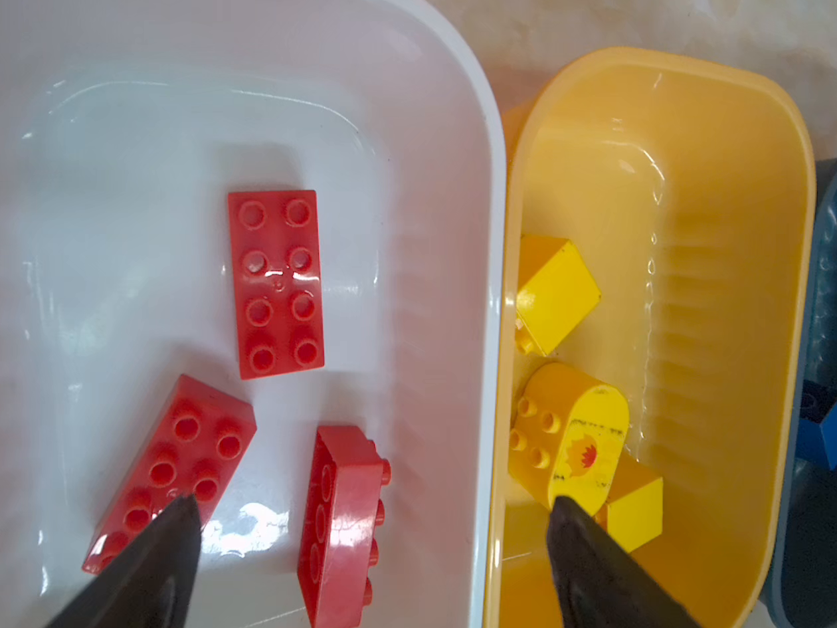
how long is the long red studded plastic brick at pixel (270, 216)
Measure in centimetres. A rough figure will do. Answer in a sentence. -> Along its longest axis, the long red studded plastic brick at pixel (270, 216) measures 6 centimetres.
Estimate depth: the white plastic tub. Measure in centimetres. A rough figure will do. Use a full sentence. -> The distance from the camera to the white plastic tub comes out to 15 centimetres.
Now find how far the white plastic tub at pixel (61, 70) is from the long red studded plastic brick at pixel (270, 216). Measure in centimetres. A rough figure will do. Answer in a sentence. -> The real-world distance between the long red studded plastic brick at pixel (270, 216) and the white plastic tub at pixel (61, 70) is approximately 8 centimetres.
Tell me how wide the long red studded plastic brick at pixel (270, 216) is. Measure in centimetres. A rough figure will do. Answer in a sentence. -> The width across the long red studded plastic brick at pixel (270, 216) works out to 3 centimetres.
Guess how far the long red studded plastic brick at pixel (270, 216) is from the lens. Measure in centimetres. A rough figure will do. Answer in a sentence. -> The long red studded plastic brick at pixel (270, 216) sits 16 centimetres from the camera.
